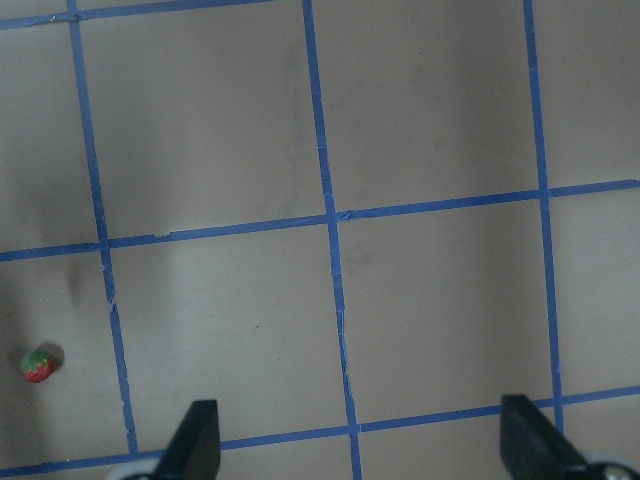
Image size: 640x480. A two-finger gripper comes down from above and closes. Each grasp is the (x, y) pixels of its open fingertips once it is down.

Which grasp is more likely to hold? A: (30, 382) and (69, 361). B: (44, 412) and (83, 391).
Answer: A

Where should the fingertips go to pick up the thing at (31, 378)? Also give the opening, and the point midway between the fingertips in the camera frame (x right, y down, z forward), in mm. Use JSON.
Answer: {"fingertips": [[26, 335], [62, 388]], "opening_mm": 68, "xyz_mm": [-294, 128, 491]}

